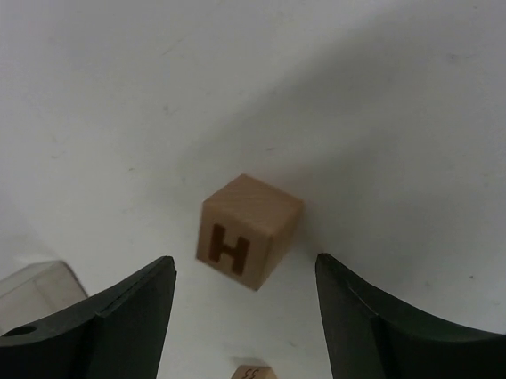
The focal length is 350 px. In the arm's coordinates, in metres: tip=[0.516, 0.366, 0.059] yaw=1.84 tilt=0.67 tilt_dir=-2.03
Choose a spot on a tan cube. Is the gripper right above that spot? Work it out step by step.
Tan cube: pixel (250, 218)
Where the gripper would land: (245, 261)
Offset right in the picture ≈ 0.008 m
Offset up in the picture ≈ 0.026 m
Picture right, in the arm's axes = (cos(yaw), sin(yaw)) = (cos(1.84), sin(1.84)) = (-0.266, 0.964)
Picture up, in the arm's axes = (-sin(yaw), cos(yaw)) = (-0.964, -0.266)
Move = offset right * picture right + offset up * picture up = 0.008 * (-0.266, 0.964) + 0.026 * (-0.964, -0.266) = (-0.027, 0.001) m
New position = tip + move = (0.516, 0.366) + (-0.027, 0.001) = (0.489, 0.367) m
Length of the move = sqrt((-0.027)^2 + 0.001^2) = 0.027 m
Lined up (within 0.02 m)? 0.027 >= 0.02, so no
